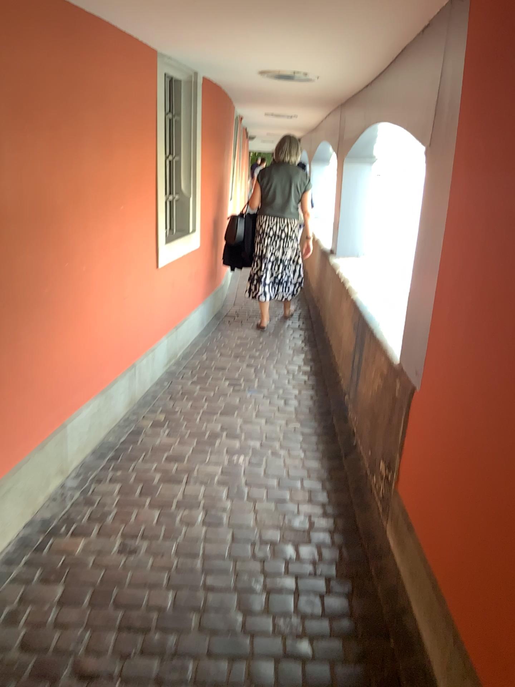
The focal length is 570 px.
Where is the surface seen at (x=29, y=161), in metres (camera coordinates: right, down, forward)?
(-0.82, -0.63, 2.07)

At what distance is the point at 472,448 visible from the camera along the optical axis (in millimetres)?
1525

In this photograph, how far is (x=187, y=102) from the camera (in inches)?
161

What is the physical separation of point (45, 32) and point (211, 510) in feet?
6.46

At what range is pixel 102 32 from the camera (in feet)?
8.23

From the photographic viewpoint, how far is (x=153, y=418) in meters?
3.28

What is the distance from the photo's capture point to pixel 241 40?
107 inches

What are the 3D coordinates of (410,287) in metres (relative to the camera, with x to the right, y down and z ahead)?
(0.58, -0.18, 2.16)

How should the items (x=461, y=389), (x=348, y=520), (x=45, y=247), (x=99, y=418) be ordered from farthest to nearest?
(x=99, y=418)
(x=348, y=520)
(x=45, y=247)
(x=461, y=389)

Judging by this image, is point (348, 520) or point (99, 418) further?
point (99, 418)

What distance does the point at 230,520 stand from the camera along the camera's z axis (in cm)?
237

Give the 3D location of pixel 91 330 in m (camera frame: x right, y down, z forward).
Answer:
(-0.80, -0.03, 2.77)

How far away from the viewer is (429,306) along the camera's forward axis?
6.51 ft

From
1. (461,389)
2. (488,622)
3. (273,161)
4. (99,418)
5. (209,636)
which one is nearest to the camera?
(488,622)

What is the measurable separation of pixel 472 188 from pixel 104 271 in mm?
1862

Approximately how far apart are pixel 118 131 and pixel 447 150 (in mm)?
1660

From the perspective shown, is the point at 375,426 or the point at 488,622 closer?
the point at 488,622

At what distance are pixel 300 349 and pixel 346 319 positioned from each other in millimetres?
888

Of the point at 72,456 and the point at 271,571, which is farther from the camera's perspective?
the point at 72,456

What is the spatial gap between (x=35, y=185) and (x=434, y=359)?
61.6 inches

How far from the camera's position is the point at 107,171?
2.77 m

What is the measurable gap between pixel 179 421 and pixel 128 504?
2.81ft

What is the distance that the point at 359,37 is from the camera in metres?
2.53
